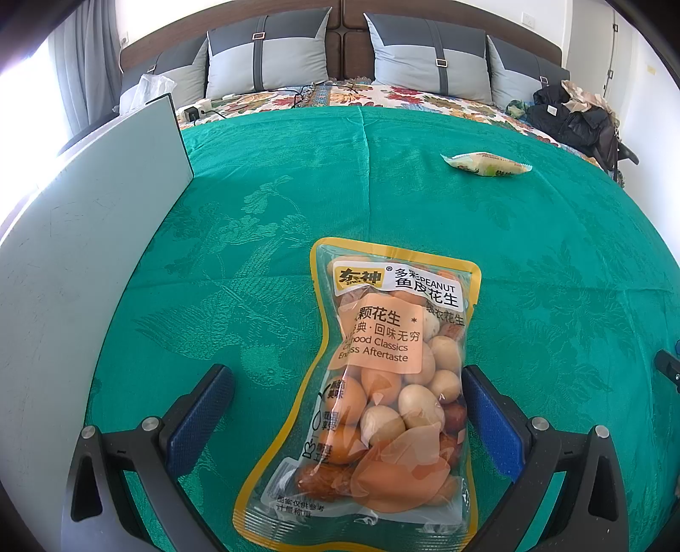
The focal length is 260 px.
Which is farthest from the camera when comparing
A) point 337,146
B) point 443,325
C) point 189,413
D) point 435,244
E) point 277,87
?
point 277,87

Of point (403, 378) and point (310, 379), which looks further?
point (310, 379)

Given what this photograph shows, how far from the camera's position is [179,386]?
0.105 meters

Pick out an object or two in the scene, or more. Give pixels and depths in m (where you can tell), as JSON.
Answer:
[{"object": "yellow wrapped snack", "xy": [486, 164], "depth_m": 0.212}, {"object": "pale grey box wall", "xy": [84, 254]}, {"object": "green cloth", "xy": [531, 263], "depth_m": 0.152}, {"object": "power strip", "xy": [195, 111], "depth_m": 0.635}]

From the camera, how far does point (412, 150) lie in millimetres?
245

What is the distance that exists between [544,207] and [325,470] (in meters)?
0.283

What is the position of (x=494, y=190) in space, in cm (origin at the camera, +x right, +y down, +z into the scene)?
(14.4, -9.6, 20.6)

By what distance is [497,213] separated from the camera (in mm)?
184

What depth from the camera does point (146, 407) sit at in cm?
9.6

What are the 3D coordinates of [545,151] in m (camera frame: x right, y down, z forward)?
(0.370, -0.255, 0.317)

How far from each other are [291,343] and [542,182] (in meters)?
0.331

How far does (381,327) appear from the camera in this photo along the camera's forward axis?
0.096 meters

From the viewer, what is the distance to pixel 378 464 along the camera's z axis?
6.6cm

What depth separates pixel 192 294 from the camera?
138 mm

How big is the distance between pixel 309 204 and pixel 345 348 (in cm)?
12.6

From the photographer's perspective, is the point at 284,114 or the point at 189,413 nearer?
the point at 189,413

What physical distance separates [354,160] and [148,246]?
0.197m

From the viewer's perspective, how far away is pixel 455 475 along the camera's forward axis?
0.066 meters
